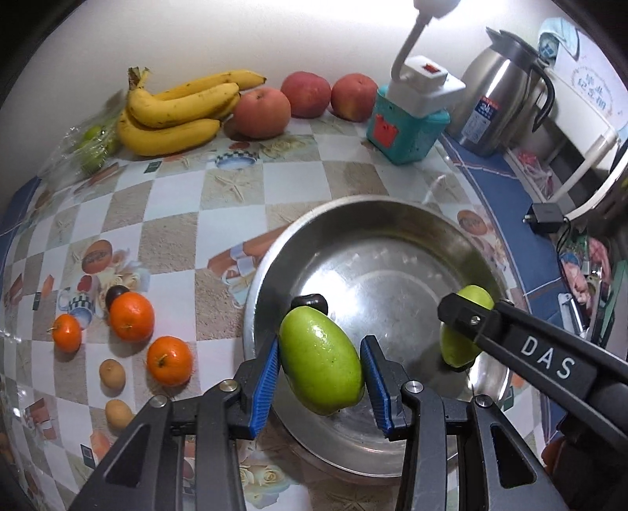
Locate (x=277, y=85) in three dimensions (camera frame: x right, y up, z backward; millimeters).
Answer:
(-65, 305, -293)

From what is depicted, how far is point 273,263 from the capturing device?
0.548 ft

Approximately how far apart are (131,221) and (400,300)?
0.930 ft

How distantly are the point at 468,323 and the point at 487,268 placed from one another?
0.12 m

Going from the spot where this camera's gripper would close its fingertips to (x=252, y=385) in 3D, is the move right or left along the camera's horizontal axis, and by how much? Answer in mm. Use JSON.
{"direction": "left", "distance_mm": 22}

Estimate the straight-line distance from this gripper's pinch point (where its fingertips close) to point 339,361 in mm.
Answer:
36

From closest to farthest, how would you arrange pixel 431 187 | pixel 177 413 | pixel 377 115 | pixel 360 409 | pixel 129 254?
pixel 177 413 < pixel 360 409 < pixel 129 254 < pixel 377 115 < pixel 431 187

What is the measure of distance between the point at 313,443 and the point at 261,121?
314 millimetres

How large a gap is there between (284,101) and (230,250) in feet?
0.63

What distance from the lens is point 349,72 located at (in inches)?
11.47

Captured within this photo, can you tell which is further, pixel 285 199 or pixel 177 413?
pixel 285 199

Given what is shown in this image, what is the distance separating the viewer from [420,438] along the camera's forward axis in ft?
0.16

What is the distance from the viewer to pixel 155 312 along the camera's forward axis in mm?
170

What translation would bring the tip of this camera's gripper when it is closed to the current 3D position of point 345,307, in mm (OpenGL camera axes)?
(23, 10, -63)

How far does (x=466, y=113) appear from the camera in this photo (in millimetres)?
295

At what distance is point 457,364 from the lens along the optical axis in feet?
0.42

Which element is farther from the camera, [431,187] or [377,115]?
[431,187]

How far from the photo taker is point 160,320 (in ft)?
0.55

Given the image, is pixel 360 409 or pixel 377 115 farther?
pixel 377 115

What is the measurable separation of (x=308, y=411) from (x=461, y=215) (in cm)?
27.5

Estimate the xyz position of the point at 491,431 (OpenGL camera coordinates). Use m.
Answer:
(0.055, -0.049, -0.049)

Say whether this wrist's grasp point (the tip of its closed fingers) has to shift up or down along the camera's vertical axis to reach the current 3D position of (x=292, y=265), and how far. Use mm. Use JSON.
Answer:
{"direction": "up", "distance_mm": 43}

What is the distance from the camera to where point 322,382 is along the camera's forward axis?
92 millimetres

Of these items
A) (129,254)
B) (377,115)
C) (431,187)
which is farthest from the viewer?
(431,187)

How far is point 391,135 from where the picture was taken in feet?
0.81

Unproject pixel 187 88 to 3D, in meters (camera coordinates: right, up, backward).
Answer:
(-0.176, 0.253, -0.213)

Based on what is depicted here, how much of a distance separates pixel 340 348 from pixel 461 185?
31.2 cm
